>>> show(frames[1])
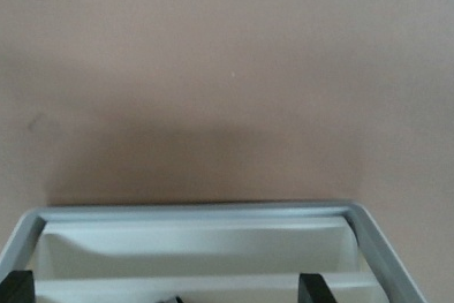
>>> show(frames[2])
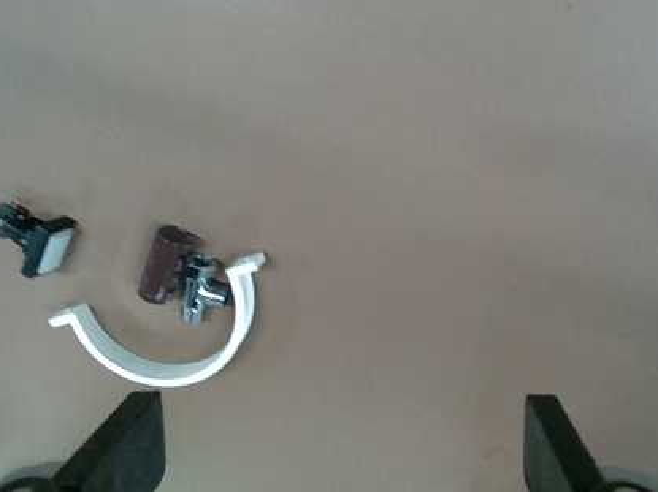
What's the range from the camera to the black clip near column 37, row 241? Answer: It's about 49.7 centimetres away.
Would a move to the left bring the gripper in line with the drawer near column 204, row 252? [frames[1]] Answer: no
